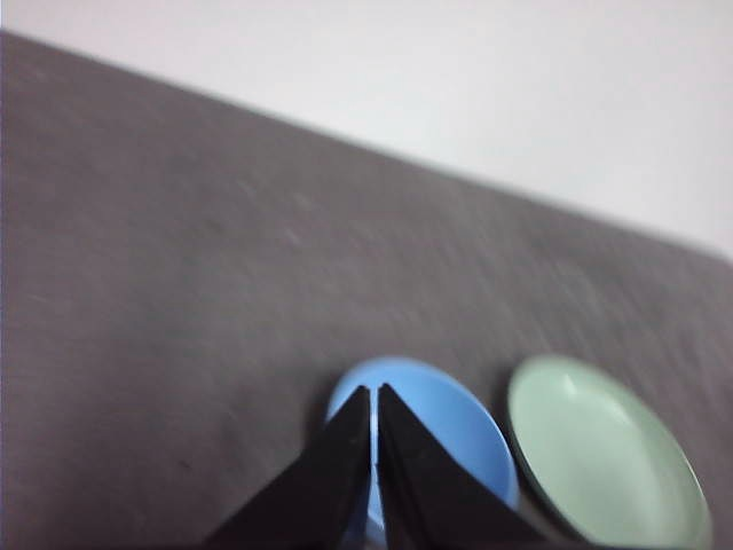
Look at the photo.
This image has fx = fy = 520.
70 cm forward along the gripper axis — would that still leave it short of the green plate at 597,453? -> No.
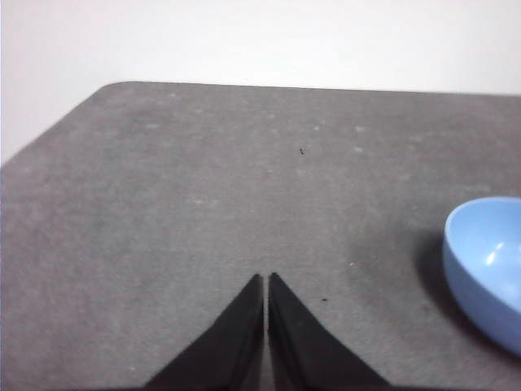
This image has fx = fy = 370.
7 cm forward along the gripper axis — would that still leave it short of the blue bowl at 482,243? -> Yes.
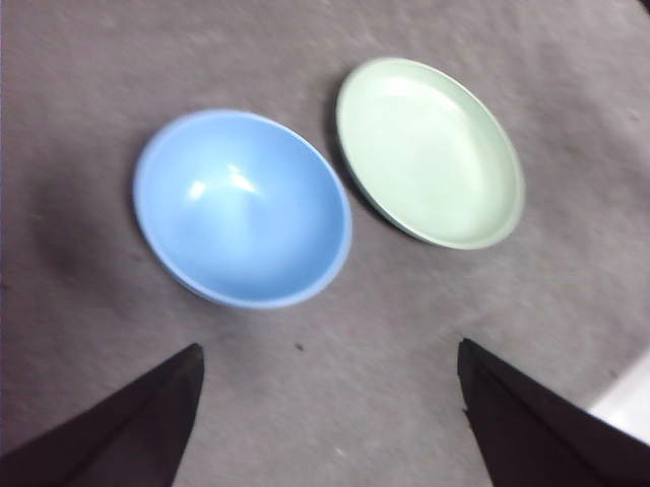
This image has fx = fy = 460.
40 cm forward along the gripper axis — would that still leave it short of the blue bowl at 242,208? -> No.
